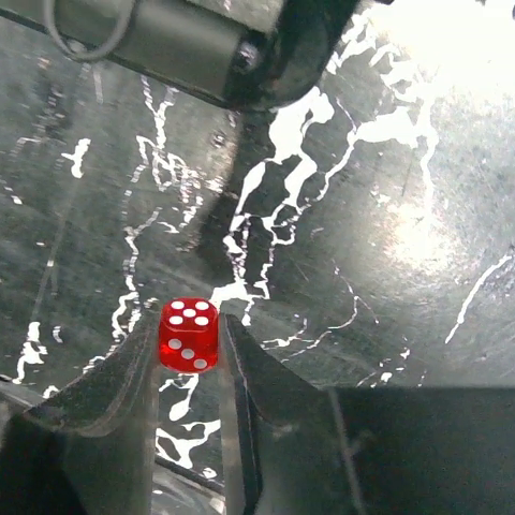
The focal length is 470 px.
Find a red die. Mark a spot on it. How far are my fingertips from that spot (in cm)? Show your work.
Where the fingertips would meet: pixel (171, 317), depth ≈ 14.9 cm
Red die: pixel (187, 333), depth ≈ 13.7 cm
Ahead = object depth - fingertip depth = 13.7 - 14.9 = -1.2 cm
Right of the fingertips ≈ 0.5 cm
Down from the fingertips ≈ 0.3 cm
Total distance = √(ahead² + right² + down²) = √((-1.2)² + 0.5² + 0.3²) = 1.3 cm
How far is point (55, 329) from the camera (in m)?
0.223
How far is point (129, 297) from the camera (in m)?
0.205
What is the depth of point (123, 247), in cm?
19.4
